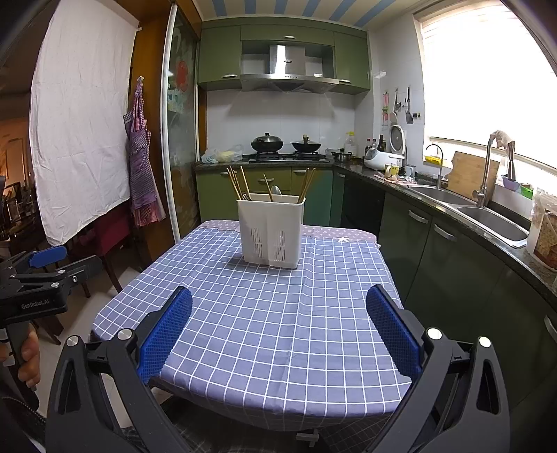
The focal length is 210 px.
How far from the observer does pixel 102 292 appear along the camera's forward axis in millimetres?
1284

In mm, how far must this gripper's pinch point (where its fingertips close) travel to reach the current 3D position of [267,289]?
309

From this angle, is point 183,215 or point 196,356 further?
point 183,215

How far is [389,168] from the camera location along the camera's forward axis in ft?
3.768

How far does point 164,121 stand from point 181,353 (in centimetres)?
133.0

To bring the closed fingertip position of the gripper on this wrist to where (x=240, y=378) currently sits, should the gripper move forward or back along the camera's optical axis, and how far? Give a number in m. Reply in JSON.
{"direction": "forward", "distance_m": 0.110}

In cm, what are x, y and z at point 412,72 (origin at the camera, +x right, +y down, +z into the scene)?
(114.2, -132.3, 115.8)

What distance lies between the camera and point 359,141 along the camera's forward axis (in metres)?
2.171

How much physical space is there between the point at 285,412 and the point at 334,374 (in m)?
0.088

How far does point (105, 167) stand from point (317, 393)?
140.1 cm

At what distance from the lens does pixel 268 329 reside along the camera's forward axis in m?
0.328

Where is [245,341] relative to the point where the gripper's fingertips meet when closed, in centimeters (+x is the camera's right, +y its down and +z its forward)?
(-5.0, 13.9, 17.3)

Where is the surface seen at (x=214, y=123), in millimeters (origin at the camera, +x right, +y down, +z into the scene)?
(-700, -1187, 2124)

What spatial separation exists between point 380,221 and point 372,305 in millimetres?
1218

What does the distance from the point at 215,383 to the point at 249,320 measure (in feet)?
0.438

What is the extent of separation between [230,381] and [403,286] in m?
1.006

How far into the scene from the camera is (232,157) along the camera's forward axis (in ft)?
6.624

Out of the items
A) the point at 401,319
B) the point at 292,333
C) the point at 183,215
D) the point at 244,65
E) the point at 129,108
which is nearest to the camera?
the point at 401,319

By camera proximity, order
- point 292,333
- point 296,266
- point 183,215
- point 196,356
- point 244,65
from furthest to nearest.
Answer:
point 244,65, point 183,215, point 296,266, point 292,333, point 196,356

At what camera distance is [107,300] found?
4.014 feet

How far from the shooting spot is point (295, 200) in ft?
1.572

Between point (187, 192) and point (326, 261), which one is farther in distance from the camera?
point (187, 192)

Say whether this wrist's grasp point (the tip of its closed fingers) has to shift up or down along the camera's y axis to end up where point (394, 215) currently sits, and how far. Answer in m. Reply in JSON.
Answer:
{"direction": "up", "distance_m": 0.115}

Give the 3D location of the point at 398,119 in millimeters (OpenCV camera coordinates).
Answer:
(1105, -1000, 1530)

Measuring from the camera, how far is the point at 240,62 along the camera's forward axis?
5.133 feet

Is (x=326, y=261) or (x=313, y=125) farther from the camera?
(x=313, y=125)

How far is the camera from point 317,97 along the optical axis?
6.904 ft
